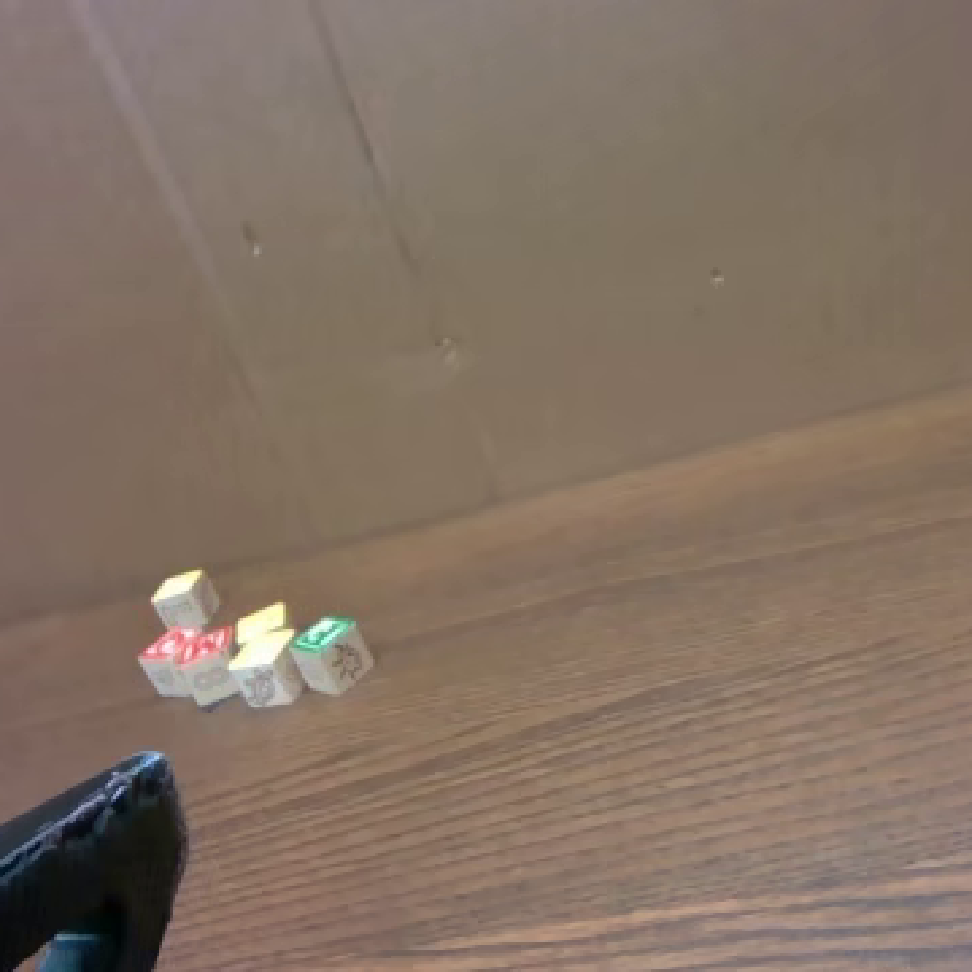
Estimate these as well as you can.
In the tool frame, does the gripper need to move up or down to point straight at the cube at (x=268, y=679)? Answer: Down.
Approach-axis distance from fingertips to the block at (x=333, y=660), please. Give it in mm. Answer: 325 millimeters.
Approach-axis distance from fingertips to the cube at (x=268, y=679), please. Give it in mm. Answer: 325 millimeters.
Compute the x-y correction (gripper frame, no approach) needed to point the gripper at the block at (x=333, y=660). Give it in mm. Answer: 149 millimeters left; 218 millimeters down.
